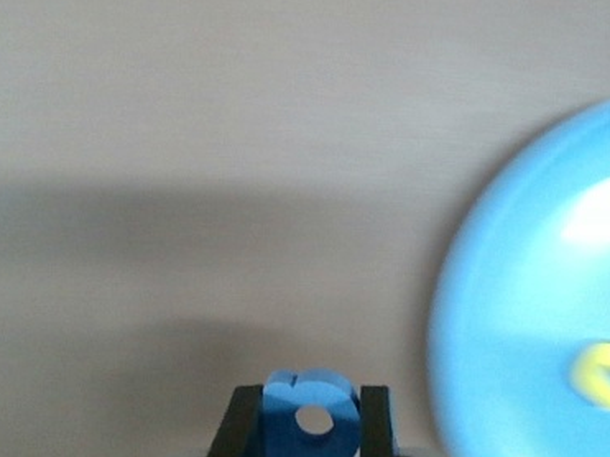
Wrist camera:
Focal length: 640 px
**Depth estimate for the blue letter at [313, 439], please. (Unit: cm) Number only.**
15.2

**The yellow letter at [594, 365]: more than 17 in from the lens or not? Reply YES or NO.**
NO

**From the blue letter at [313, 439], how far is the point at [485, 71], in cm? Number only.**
15.9

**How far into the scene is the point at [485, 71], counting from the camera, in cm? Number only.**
24.2

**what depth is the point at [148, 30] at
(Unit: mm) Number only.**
247

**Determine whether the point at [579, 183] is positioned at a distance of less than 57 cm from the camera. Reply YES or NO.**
YES

